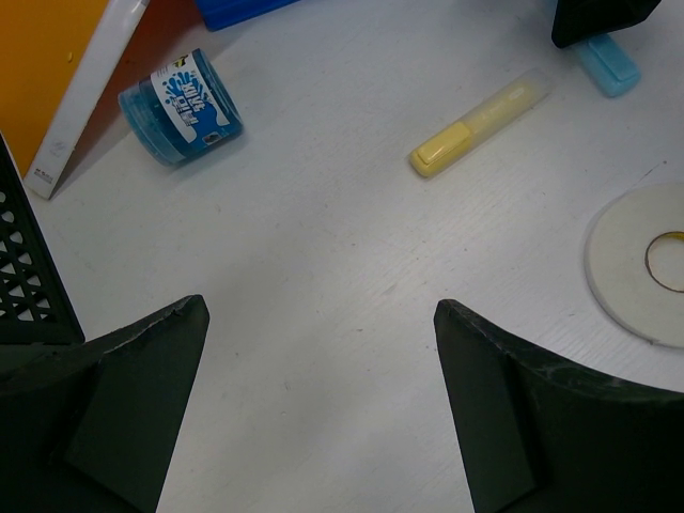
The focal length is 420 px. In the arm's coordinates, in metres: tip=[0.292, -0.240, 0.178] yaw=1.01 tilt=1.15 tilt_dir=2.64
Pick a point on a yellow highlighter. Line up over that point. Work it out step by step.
Yellow highlighter: pixel (530, 88)
Going straight down, the gripper lands at: (358, 341)
Error right in the image: about 0.134 m
Error up in the image: about 0.186 m
Image right, in the arm's axes = (cos(yaw), sin(yaw)) = (cos(1.01), sin(1.01)) = (0.532, 0.847)
Image up, in the arm's axes = (-sin(yaw), cos(yaw)) = (-0.847, 0.532)
Move = error right * image right + error up * image up = 0.134 * (0.532, 0.847) + 0.186 * (-0.847, 0.532) = (-0.086, 0.212) m
New position = tip + move = (0.292, -0.240) + (-0.086, 0.212) = (0.206, -0.028) m
Length of the move = sqrt((-0.086)^2 + 0.212^2) = 0.229 m
Lined up already (within 0.02 m)? 0.229 >= 0.02, so no
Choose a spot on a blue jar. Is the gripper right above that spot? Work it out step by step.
Blue jar: pixel (179, 111)
Going straight down, the gripper lands at: (358, 341)
Error right in the image: about -0.122 m
Error up in the image: about 0.159 m
Image right, in the arm's axes = (cos(yaw), sin(yaw)) = (cos(1.01), sin(1.01)) = (0.532, 0.847)
Image up, in the arm's axes = (-sin(yaw), cos(yaw)) = (-0.847, 0.532)
Move = error right * image right + error up * image up = -0.122 * (0.532, 0.847) + 0.159 * (-0.847, 0.532) = (-0.200, -0.019) m
New position = tip + move = (0.292, -0.240) + (-0.200, -0.019) = (0.092, -0.259) m
Length of the move = sqrt((-0.200)^2 + (-0.019)^2) = 0.201 m
Lined up (within 0.02 m)? 0.201 >= 0.02, so no
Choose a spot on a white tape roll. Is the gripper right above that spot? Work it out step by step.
White tape roll: pixel (647, 216)
Going straight down, the gripper lands at: (358, 341)
Error right in the image: about 0.199 m
Error up in the image: about 0.081 m
Image right, in the arm's axes = (cos(yaw), sin(yaw)) = (cos(1.01), sin(1.01)) = (0.532, 0.847)
Image up, in the arm's axes = (-sin(yaw), cos(yaw)) = (-0.847, 0.532)
Move = error right * image right + error up * image up = 0.199 * (0.532, 0.847) + 0.081 * (-0.847, 0.532) = (0.037, 0.212) m
New position = tip + move = (0.292, -0.240) + (0.037, 0.212) = (0.329, -0.028) m
Length of the move = sqrt(0.037^2 + 0.212^2) = 0.215 m
Lined up (within 0.02 m)? 0.215 >= 0.02, so no
